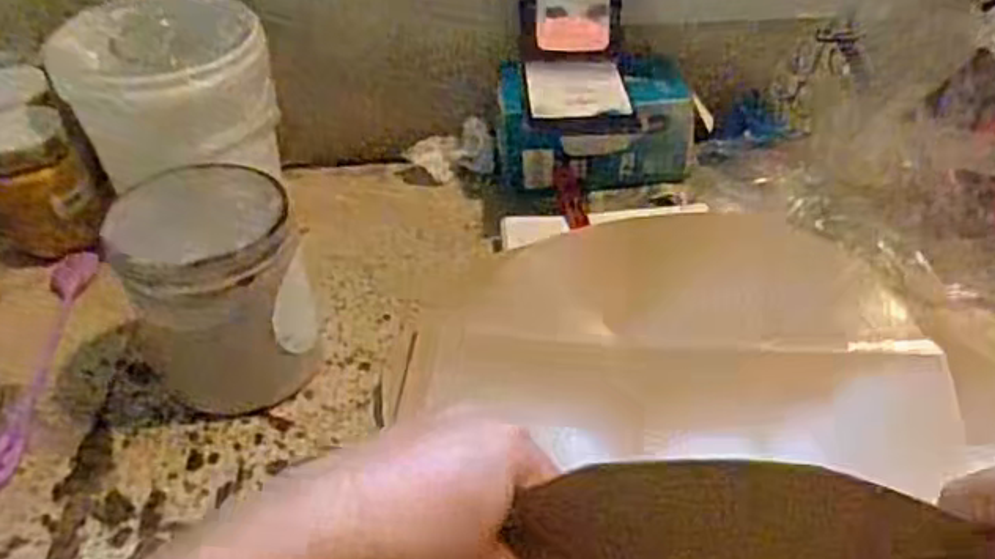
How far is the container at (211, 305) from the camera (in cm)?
48.3
